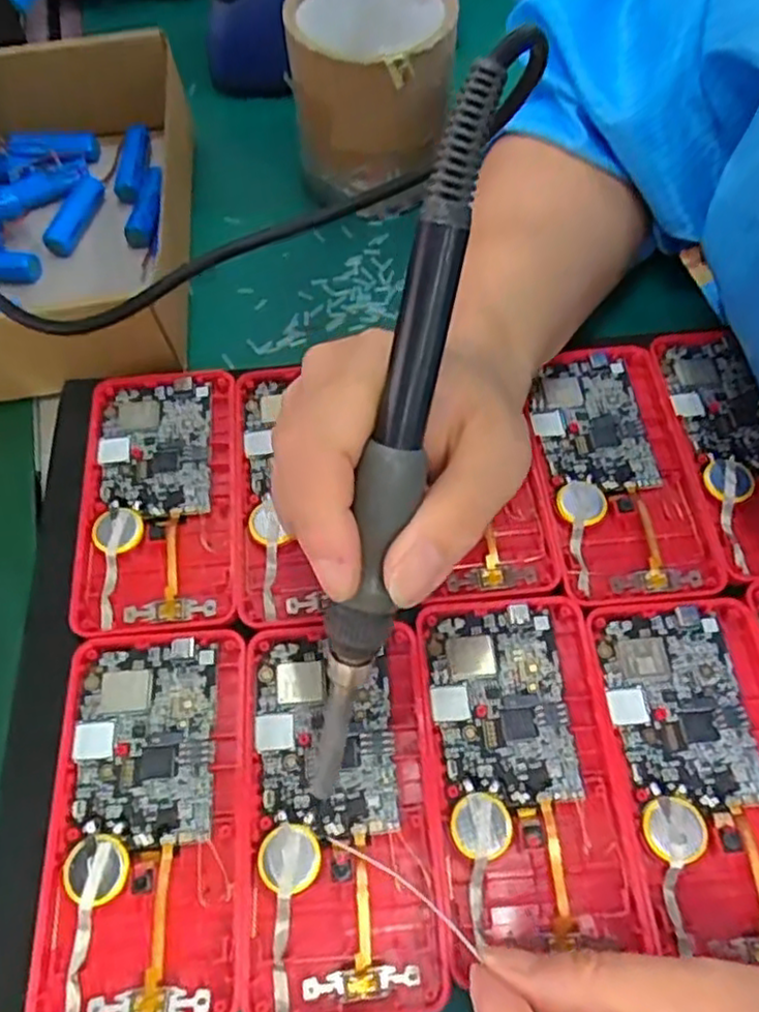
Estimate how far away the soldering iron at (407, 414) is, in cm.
18.6
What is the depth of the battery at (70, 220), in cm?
39.0
